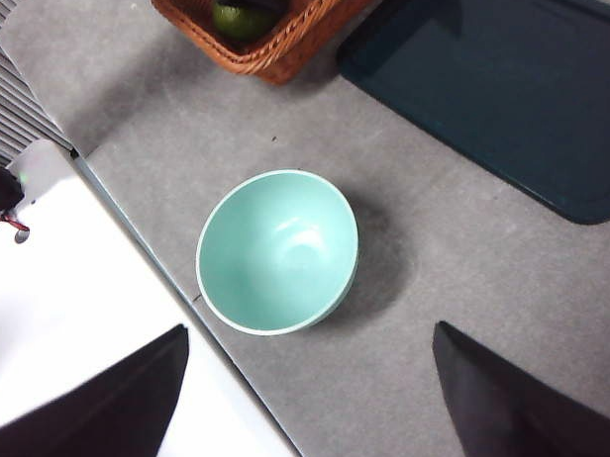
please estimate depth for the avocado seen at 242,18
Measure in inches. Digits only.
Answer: 16.8
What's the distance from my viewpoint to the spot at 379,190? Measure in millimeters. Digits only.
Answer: 360
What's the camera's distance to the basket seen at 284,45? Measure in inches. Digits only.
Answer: 14.4
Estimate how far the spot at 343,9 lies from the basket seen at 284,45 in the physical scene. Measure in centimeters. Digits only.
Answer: 7.9
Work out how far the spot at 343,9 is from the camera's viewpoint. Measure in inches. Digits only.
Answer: 15.9
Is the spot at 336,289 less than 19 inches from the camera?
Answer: Yep
